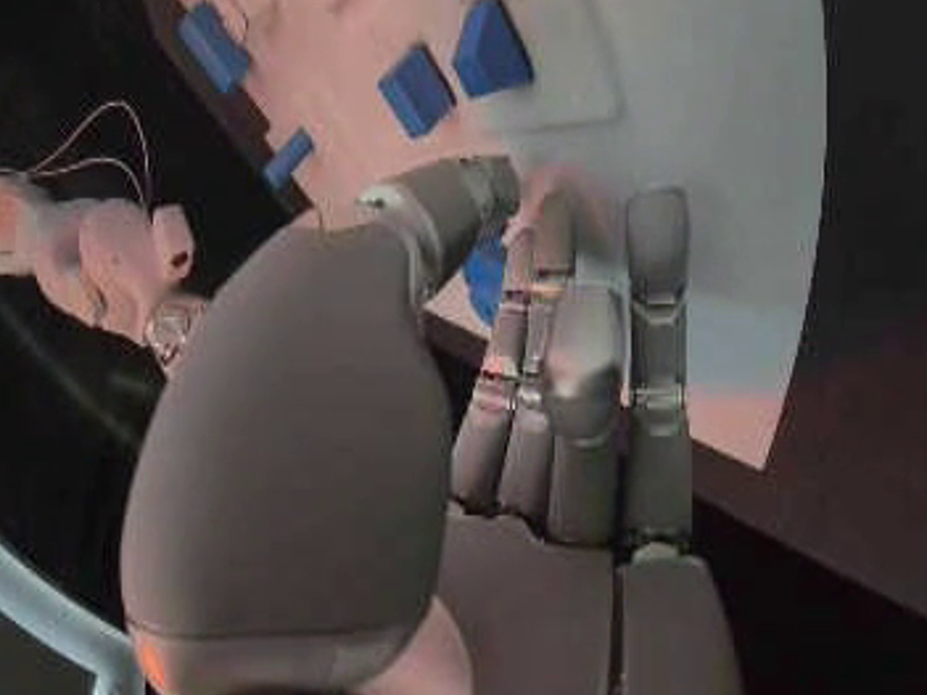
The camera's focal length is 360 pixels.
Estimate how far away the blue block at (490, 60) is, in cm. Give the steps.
Real size ~ 2.0 cm
Edges: (467, 13), (505, 89)
Apparent size = sqrt((505 - 467)**2 + (89 - 13)**2) = 85 px
Distance from the camera = focal length * real size / apparent size = 360 * 2.0 / 85 = 8.5 cm
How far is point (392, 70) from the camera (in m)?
0.112
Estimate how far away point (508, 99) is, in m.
0.105
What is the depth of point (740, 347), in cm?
10.2
